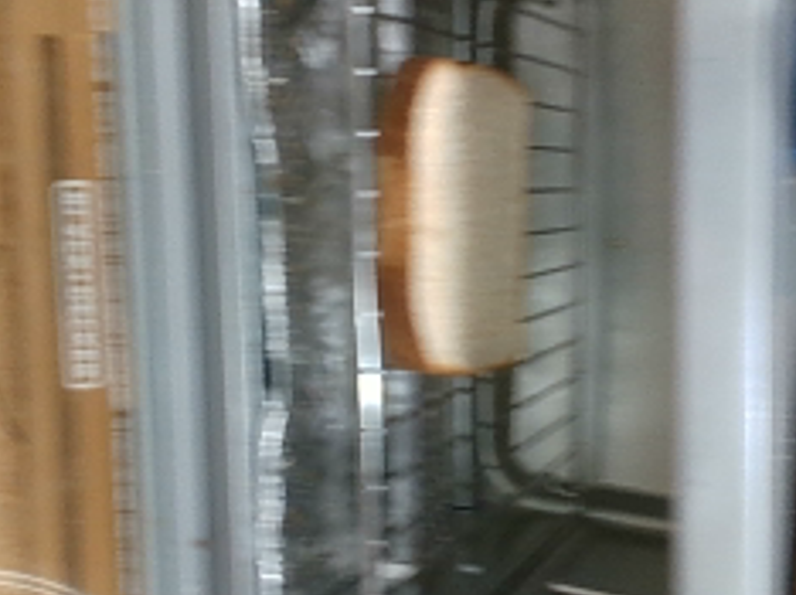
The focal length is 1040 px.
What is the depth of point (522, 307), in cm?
39.3
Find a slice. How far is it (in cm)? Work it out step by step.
Position in the image: (457, 120)
Edges: (450, 372), (455, 63)
Span in pixels = √((455 − 450)² + (372 − 63)²) = 309 px
True span ≈ 9.8 cm
Distance from the camera = focal length × true span / span in pixels = 1040 × 9.8 / 309 = 33.0 cm
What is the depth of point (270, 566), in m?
0.349
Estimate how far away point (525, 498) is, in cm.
53.7
